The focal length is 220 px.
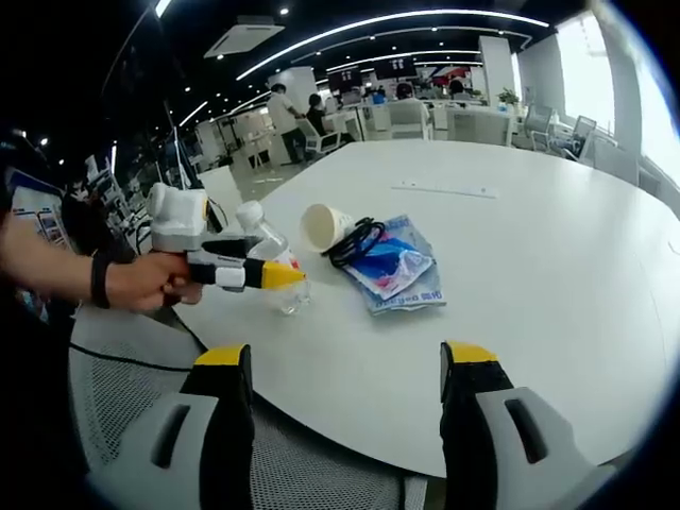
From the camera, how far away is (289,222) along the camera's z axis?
56.7cm

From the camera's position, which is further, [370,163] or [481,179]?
[370,163]

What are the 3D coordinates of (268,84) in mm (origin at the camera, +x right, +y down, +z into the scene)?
(-2056, -4484, 4598)

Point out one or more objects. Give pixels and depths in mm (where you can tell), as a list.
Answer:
- grey mesh chair (319,469)
- black cable (356,242)
- white paper cup (322,226): 349 mm
- round white desk (531,245): 313 mm

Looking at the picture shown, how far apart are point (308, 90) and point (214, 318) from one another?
628.2 cm

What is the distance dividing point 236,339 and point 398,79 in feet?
11.311

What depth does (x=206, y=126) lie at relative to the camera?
4536 millimetres

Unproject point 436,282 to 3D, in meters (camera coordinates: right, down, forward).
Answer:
(0.130, 0.045, 0.297)

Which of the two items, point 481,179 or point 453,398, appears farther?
point 481,179

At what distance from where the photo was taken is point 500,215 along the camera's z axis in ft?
1.323

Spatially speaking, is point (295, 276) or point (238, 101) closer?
point (295, 276)

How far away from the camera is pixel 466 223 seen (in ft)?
1.342

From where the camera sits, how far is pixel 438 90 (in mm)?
4035

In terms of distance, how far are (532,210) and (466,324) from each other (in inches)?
14.65

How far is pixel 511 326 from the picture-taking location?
222 mm

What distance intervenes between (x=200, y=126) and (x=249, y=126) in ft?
4.681

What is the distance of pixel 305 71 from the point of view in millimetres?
4568

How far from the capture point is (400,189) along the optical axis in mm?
583
